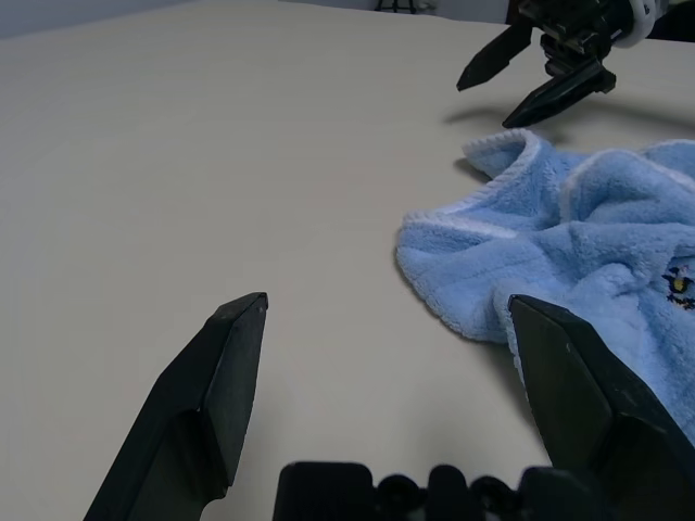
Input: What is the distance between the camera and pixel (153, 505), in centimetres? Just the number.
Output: 6.4
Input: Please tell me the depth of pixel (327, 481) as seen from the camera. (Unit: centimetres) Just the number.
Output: 6.1
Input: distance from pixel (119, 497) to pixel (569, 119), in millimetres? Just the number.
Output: 445
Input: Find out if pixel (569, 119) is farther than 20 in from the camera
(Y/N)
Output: N
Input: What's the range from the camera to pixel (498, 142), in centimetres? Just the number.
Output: 29.5
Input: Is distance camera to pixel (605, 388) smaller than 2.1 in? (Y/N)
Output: N
